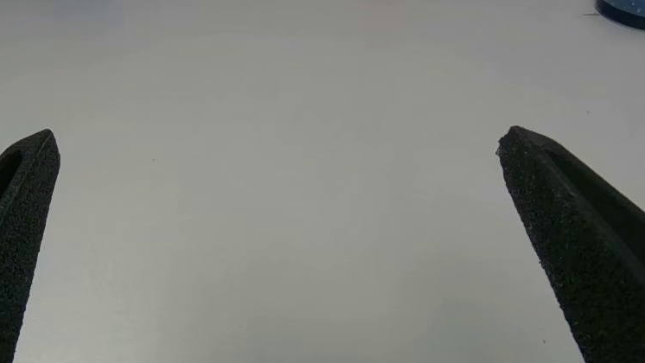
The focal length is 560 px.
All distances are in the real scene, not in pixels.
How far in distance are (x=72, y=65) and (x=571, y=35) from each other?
1.243ft

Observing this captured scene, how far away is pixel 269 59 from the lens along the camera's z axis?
1.320ft

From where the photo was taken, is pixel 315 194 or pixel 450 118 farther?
pixel 450 118

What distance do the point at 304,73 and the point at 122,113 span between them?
12.9cm

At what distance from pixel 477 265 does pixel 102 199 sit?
0.194m

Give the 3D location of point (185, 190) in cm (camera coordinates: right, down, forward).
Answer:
(-7.5, 0.5, 29.8)

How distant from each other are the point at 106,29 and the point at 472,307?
0.337 metres

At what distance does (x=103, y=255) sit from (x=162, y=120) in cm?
10.9

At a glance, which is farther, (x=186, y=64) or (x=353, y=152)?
(x=186, y=64)

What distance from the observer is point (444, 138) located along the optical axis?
0.347 metres

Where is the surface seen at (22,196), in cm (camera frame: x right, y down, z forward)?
(-5.4, 0.3, 9.4)

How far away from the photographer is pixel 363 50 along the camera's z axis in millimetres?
420

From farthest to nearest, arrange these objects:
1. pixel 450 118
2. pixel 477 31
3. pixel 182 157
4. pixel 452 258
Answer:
pixel 477 31
pixel 450 118
pixel 182 157
pixel 452 258

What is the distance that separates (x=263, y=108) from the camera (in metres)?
0.358

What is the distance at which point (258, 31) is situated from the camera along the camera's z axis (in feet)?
1.419

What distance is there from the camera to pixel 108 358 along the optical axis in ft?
0.740

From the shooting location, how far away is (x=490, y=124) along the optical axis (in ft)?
1.183

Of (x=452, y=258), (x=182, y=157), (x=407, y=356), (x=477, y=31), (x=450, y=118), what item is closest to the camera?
(x=407, y=356)

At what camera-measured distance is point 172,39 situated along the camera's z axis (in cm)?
41.6

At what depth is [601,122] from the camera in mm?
369

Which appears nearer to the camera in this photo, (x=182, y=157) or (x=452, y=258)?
(x=452, y=258)

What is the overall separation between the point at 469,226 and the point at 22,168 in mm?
239

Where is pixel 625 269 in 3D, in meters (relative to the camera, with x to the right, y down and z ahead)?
(0.044, 0.013, 0.090)
